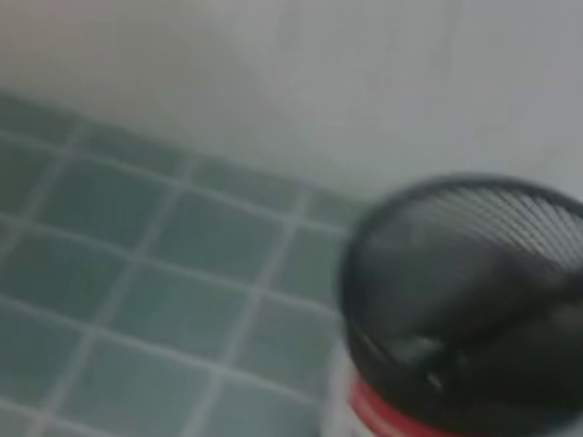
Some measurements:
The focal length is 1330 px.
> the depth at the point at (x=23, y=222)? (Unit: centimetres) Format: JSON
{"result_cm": 52}
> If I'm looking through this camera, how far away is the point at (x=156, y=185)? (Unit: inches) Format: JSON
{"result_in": 22}
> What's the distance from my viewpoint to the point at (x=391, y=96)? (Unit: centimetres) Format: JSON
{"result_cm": 53}
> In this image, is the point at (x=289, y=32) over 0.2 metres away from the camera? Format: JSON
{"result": true}
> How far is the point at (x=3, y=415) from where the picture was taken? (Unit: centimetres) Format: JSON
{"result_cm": 45}
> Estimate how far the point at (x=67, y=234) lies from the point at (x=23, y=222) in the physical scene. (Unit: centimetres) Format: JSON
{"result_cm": 2}
